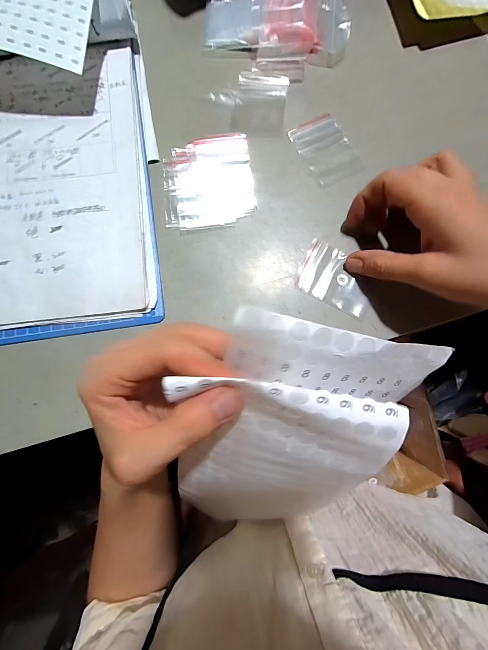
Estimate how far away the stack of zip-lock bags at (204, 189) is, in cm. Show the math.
Opposite edges: (210, 137), (210, 228)
Actual size ~ 8.6 cm
Apparent size = 228 - 137 = 91 px
Focal length ~ 260 px
Depth = focal length * actual size / apparent size = 260 * 8.6 / 91 = 24.6 cm
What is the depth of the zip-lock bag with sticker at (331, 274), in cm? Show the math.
Opposite edges: (298, 269), (370, 306)
Actual size ~ 7.2 cm
Apparent size = sqrt((370 - 298)**2 + (306 - 269)**2) = 81 px
Depth = focal length * actual size / apparent size = 260 * 7.2 / 81 = 23.1 cm
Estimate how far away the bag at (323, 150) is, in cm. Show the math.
Opposite edges: (308, 121), (342, 179)
Actual size ~ 6.5 cm
Apparent size = sqrt((342 - 308)**2 + (179 - 121)**2) = 67 px
Depth = focal length * actual size / apparent size = 260 * 6.5 / 67 = 25.2 cm
